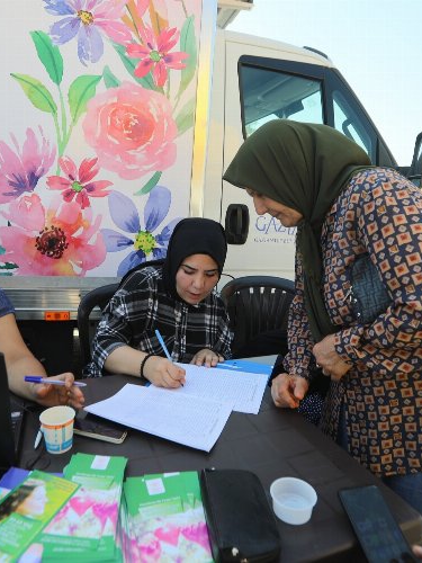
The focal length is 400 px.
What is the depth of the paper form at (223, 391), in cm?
149.0
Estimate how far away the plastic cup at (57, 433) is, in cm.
105.0
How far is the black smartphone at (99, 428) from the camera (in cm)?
116.7
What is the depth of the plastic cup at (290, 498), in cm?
88.4
